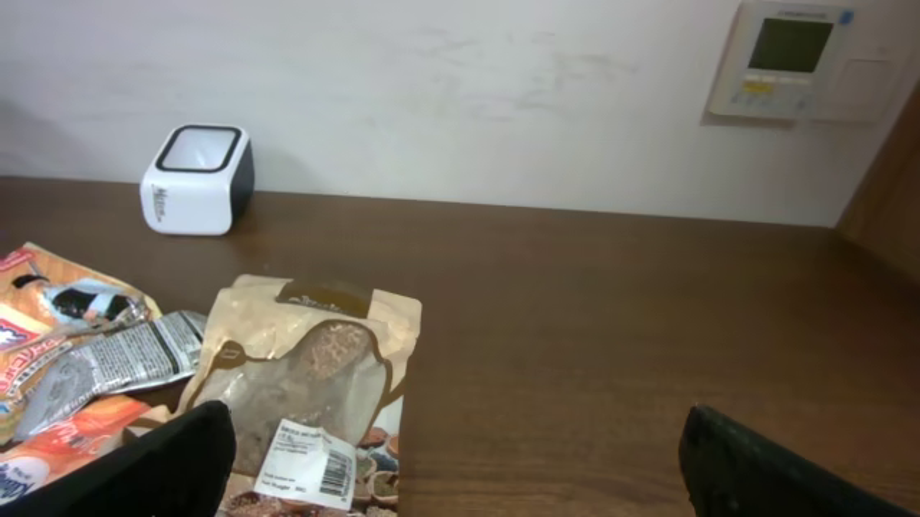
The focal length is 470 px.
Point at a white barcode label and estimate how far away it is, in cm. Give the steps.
Location: (308, 466)
Edge pixels: (268, 455), (354, 478)
Apparent span = sqrt((354 - 268)**2 + (478 - 455)**2) = 89 px
True span ~ 4.6 cm
Depth = focal length * true span / apparent span = 470 * 4.6 / 89 = 24.3 cm
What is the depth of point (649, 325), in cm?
41.9
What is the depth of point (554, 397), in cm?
33.3
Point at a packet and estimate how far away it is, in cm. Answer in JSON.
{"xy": [138, 359], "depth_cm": 28.9}
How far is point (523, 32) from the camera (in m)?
0.54
